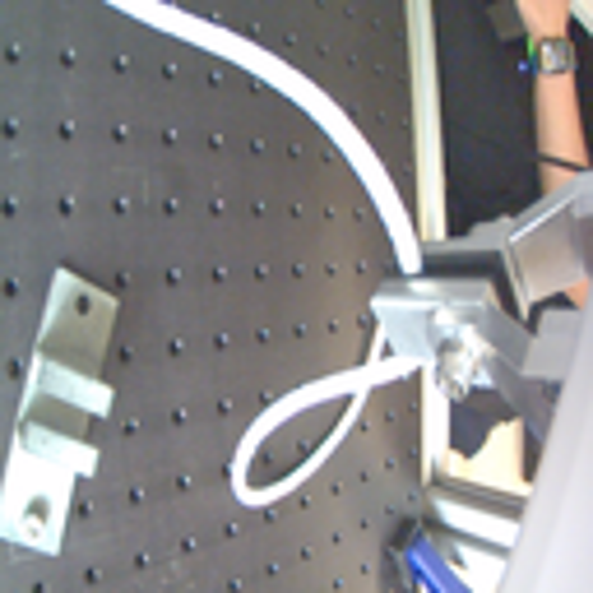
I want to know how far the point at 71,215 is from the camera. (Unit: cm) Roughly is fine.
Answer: 19cm
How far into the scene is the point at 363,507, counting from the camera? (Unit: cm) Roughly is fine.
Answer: 30cm
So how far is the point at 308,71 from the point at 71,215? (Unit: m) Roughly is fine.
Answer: 0.15m
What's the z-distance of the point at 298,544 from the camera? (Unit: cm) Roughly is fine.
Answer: 27cm
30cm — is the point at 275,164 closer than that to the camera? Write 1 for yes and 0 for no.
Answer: 1
